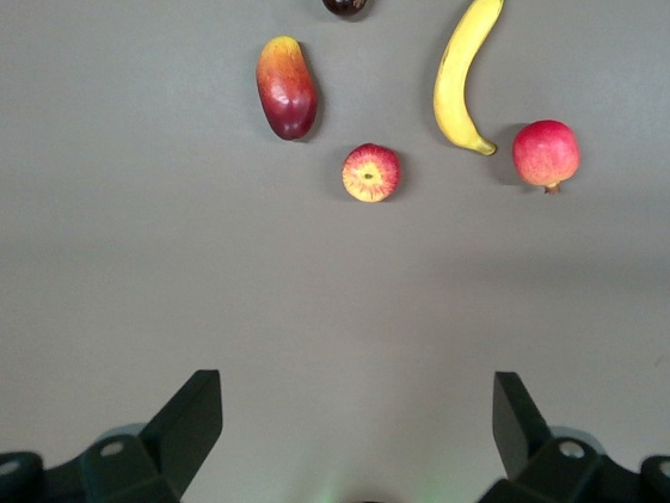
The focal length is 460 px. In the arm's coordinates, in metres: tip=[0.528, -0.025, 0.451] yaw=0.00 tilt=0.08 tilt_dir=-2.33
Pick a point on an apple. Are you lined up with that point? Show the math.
Apple: pixel (370, 167)
Going straight down, the gripper lands at: (398, 216)
Error right in the image ≈ -0.028 m
Error up in the image ≈ 0.068 m
Image right, in the arm's axes = (cos(yaw), sin(yaw)) = (cos(0.00), sin(0.00)) = (1.000, 0.000)
Image up, in the arm's axes = (-sin(yaw), cos(yaw)) = (0.000, 1.000)
Move = error right × image right + error up × image up = -0.028 × (1.000, 0.000) + 0.068 × (0.000, 1.000) = (-0.028, 0.068) m
Goal = tip + move = (0.528, -0.025) + (-0.028, 0.068) = (0.500, 0.043) m
Length of the move = √((-0.028)² + 0.068²) = 0.074 m
Lined up (within 0.02 m)? 0.074 ≥ 0.02, so no
